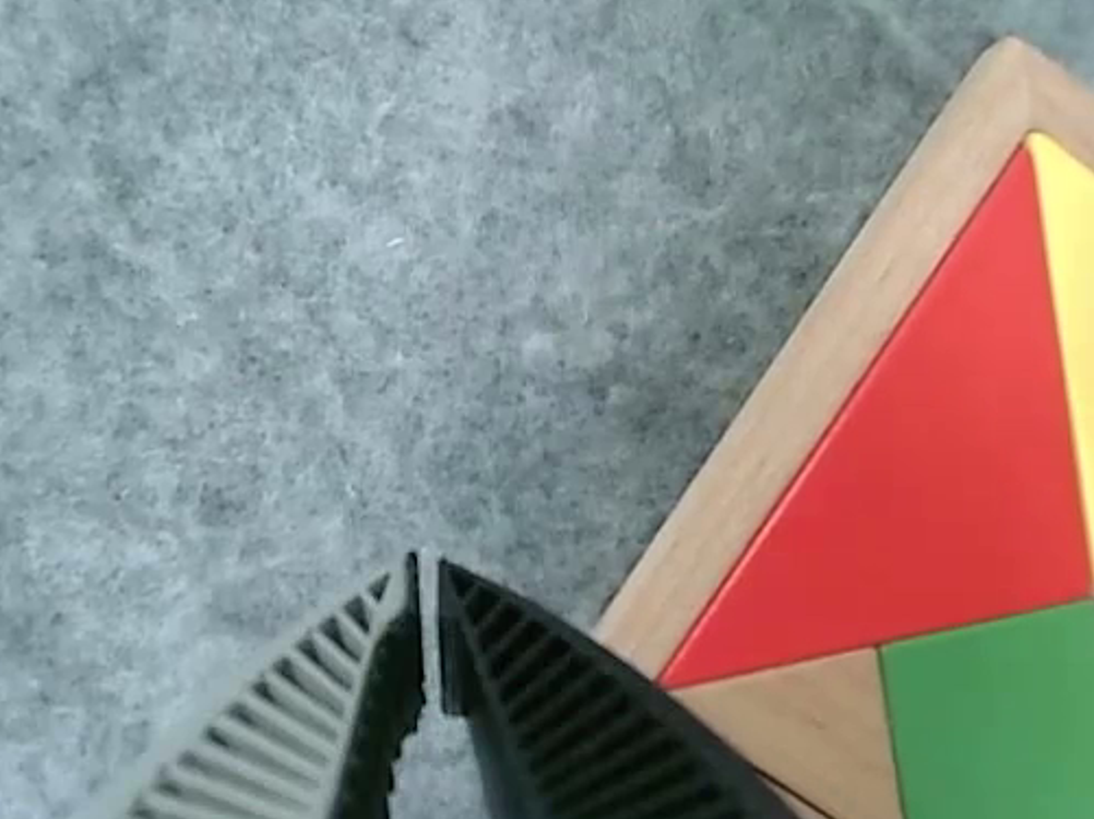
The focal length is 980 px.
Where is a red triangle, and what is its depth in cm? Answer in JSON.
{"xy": [929, 514], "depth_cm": 14.8}
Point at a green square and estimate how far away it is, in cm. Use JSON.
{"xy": [1003, 721], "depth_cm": 15.1}
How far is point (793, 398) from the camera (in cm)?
14.8
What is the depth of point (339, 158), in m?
0.144
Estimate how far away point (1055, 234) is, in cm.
14.6
